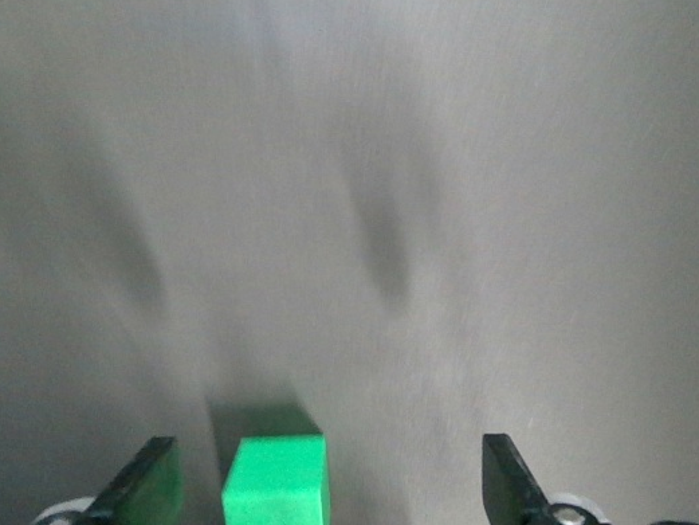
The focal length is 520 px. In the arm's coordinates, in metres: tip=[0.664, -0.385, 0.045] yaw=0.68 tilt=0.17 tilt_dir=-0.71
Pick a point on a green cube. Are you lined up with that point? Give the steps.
Green cube: at (275, 498)
Spot straight below the gripper: (335, 396)
Error right in the picture ≈ -0.020 m
Error up in the picture ≈ -0.017 m
Picture right, in the arm's axes = (cos(yaw), sin(yaw)) = (cos(0.68), sin(0.68)) = (0.778, 0.629)
Picture up, in the arm's axes = (-sin(yaw), cos(yaw)) = (-0.629, 0.778)
Move = error right * picture right + error up * picture up = -0.020 * (0.778, 0.629) + (-0.017) * (-0.629, 0.778) = (-0.005, -0.026) m
Target = tip + move = (0.664, -0.385) + (-0.005, -0.026) = (0.659, -0.411) m
Distance to move = sqrt((-0.005)^2 + (-0.026)^2) = 0.026 m
Lined up (within 0.02 m)? 0.026 >= 0.02, so no
